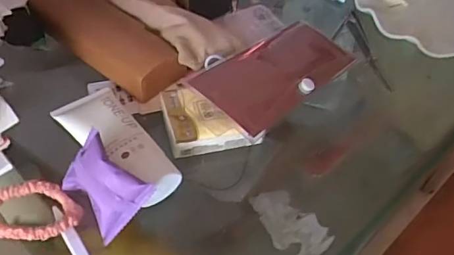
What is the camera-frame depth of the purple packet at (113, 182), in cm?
31.9
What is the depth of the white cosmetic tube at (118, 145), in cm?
36.0
